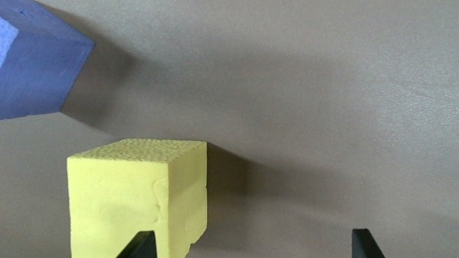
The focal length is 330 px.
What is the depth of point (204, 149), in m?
0.221
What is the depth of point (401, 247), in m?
0.215
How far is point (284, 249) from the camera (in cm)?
22.7
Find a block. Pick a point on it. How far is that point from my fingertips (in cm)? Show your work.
Where the fingertips would meet: pixel (255, 235), depth ≈ 16.4 cm
Block: pixel (132, 185), depth ≈ 17.2 cm
Ahead = object depth - fingertip depth = 17.2 - 16.4 = 0.8 cm
Right of the fingertips ≈ -6.4 cm
Down from the fingertips ≈ -2.3 cm
Straight-line distance = √(ahead² + right² + down²) = √(0.8² + (-6.4)² + (-2.3)²) = 6.8 cm
